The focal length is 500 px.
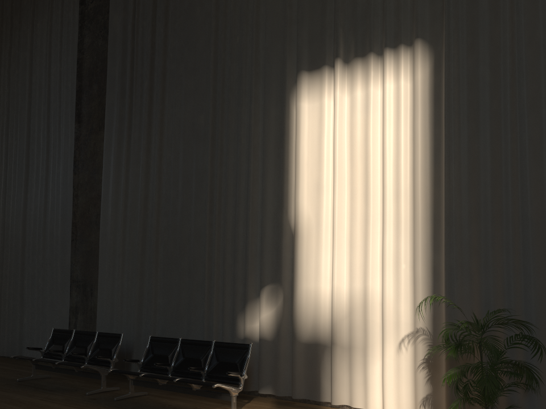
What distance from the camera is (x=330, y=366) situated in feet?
20.0

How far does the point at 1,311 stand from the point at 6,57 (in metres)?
5.69

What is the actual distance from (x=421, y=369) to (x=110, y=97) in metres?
7.19

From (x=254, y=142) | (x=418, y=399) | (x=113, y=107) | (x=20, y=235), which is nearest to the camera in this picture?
(x=418, y=399)

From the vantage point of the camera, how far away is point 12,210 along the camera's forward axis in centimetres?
1085

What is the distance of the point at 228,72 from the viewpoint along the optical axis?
7813mm

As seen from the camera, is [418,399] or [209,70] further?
[209,70]

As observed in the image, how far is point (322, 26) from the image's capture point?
6.99 m

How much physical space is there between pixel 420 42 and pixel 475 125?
1.25 metres

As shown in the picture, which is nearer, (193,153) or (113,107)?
(193,153)

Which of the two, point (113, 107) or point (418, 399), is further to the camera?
point (113, 107)

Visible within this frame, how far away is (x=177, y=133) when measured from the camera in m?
8.28

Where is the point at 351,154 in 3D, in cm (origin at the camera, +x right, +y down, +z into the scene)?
(99, -61, 643)

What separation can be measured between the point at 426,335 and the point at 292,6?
15.8ft

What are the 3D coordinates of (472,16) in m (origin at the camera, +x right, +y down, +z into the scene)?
(2.20, -2.05, 5.88)

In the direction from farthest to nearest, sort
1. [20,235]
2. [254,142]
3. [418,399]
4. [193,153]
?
[20,235] > [193,153] > [254,142] > [418,399]

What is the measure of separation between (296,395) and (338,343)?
0.92 meters

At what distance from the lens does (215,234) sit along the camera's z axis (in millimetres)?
7419

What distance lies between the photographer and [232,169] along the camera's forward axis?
24.7 ft

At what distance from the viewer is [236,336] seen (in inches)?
273

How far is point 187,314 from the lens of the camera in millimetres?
7591

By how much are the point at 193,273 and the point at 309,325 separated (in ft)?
7.14

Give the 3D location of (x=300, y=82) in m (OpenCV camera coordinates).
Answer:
(0.37, -1.61, 7.01)
